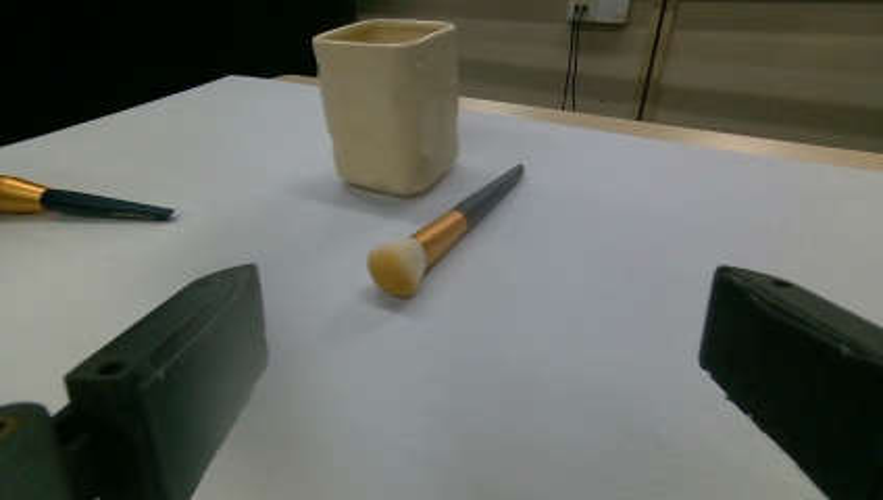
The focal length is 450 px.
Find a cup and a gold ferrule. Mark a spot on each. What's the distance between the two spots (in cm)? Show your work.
Cup: pixel (384, 57), depth ≈ 27.5 cm
Gold ferrule: pixel (442, 232), depth ≈ 27.1 cm
Gap across the image ≈ 11.2 cm
Depth gap = 27.5 − 27.1 = 0.4 cm
Straight-line distance = √(gap across the image² + depth gap²) = √(11.2² + 0.4²) = 11.2 cm
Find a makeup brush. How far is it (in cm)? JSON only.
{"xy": [402, 259], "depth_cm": 23.5}
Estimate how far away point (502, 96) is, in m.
1.581
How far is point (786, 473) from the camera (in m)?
0.160
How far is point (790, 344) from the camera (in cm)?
6.8
